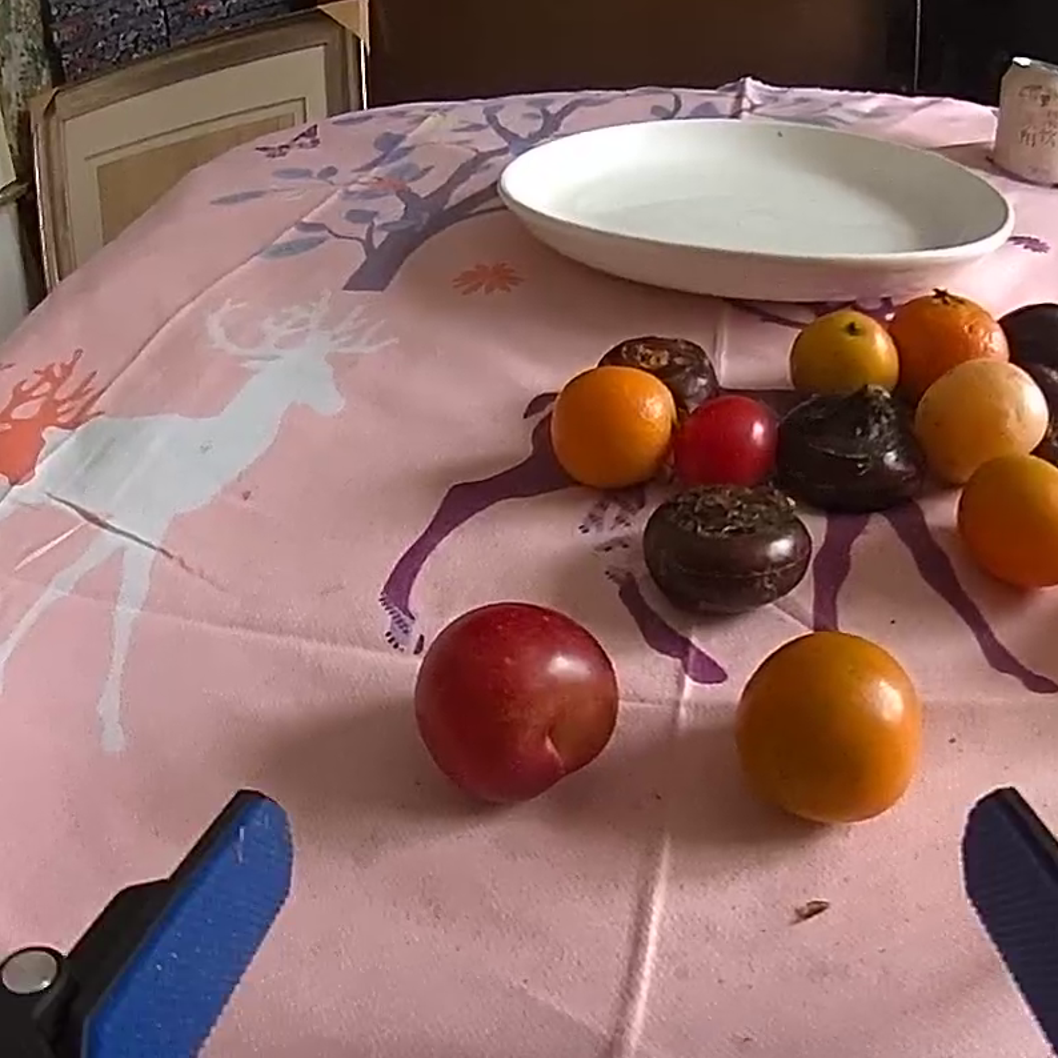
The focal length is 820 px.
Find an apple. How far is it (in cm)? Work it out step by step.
Location: (515, 689)
Opposite edges: (427, 749), (599, 644)
Size in pixels = sqrt((599 - 427)^2 + (749 - 644)^2) = 202 px
Real size ≈ 4.0 cm
Distance from the camera = focal length * real size / size in pixels = 820 * 4.0 / 202 = 16.2 cm
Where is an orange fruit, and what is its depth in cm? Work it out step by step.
Location: (825, 725)
Opposite edges: (828, 632), (828, 822)
Size in pixels = 822 - 632 = 190 px
Real size ≈ 3.7 cm
Distance from the camera = focal length * real size / size in pixels = 820 * 3.7 / 190 = 16.0 cm
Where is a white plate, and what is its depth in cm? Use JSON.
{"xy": [706, 207], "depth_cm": 41.0}
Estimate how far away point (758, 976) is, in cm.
13.8
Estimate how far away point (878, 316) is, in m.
0.328
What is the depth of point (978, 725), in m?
0.178
